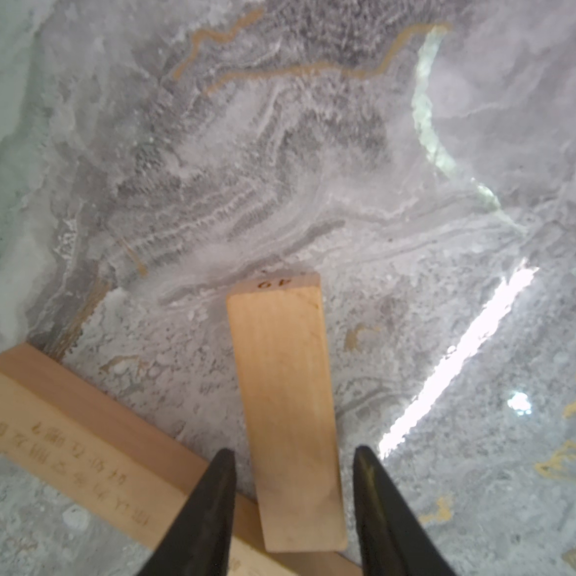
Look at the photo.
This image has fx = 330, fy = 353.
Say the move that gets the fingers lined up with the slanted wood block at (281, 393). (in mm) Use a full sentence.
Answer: The alignment correction needed for the slanted wood block at (281, 393) in the gripper's own frame is 3 mm to the left and 22 mm up.
